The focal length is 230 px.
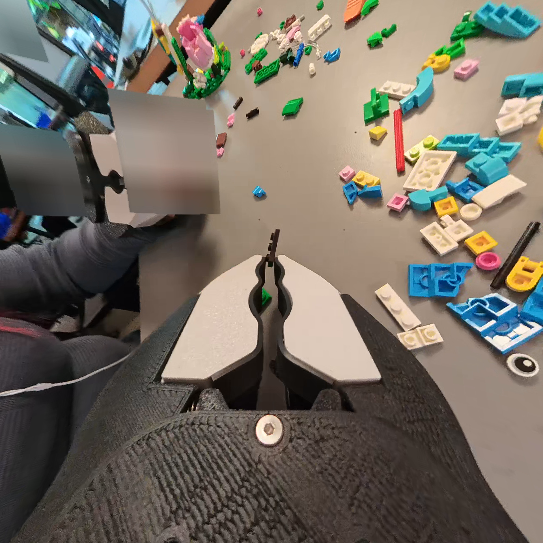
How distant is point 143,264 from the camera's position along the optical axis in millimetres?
290

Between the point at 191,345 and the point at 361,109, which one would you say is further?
the point at 361,109

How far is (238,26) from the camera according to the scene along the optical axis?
367 millimetres

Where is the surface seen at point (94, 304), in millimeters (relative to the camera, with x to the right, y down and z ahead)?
(-318, 59, 408)

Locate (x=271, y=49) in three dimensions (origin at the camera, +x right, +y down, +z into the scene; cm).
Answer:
(0.0, -27.2, 27.9)

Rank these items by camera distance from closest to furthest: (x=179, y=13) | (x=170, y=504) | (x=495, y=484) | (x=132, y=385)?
(x=170, y=504) < (x=132, y=385) < (x=495, y=484) < (x=179, y=13)

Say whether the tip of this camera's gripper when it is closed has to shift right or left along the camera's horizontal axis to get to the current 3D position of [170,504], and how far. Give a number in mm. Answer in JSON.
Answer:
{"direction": "left", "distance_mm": 18}

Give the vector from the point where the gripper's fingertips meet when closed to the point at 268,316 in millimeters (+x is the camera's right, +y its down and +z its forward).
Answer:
(-3, 41, 16)

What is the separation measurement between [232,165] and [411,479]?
0.265m

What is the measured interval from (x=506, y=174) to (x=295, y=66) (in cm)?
23.1

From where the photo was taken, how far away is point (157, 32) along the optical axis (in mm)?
305

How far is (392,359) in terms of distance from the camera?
6.8 centimetres

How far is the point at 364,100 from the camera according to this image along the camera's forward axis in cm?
17.2

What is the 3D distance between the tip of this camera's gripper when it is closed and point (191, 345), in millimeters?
83

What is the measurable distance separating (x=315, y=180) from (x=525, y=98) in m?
0.111

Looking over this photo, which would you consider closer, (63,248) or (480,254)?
(480,254)

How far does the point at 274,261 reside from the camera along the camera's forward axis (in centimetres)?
12.0

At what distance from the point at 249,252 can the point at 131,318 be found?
5.935 feet

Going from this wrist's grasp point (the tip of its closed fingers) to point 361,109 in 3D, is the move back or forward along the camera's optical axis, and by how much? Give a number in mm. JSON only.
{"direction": "forward", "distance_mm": 27}

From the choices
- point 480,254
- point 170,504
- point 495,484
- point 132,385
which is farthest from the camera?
point 480,254

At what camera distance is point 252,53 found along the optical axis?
0.296 m

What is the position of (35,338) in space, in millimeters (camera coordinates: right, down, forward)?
(-257, 73, 248)

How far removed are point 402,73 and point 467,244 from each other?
13.9 cm

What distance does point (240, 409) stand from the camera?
0.482 ft

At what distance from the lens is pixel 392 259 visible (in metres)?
0.125

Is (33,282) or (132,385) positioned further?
(33,282)

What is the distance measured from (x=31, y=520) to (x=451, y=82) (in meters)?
0.241
